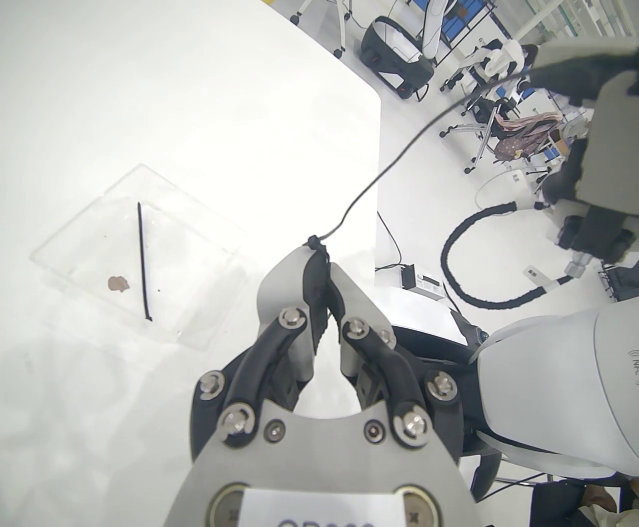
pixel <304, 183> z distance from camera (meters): 0.310
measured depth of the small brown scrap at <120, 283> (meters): 0.171
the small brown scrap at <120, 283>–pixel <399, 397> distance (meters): 0.204
